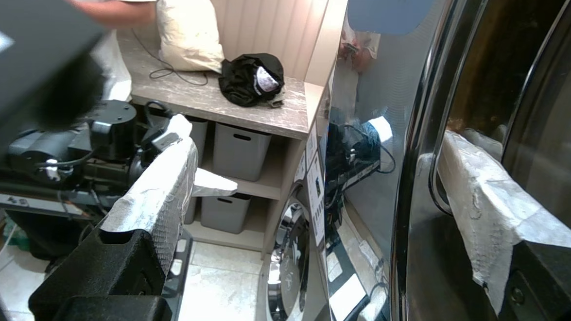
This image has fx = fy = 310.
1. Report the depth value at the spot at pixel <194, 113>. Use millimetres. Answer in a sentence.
Relative to the camera, the spot at pixel <194, 113> sits at a depth of 1193 mm.
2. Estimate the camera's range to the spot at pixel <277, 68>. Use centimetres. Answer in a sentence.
In camera coordinates, the spot at pixel <277, 68> has a depth of 128.0 cm.
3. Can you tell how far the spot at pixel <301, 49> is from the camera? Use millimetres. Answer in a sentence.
From where the picture was taken, the spot at pixel <301, 49> is about 1528 mm away.
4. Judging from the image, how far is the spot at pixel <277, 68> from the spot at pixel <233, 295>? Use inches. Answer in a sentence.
A string stretched from the spot at pixel <277, 68> to the spot at pixel <233, 295> would measure 45.2 in.
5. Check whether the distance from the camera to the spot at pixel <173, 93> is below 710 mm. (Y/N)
N
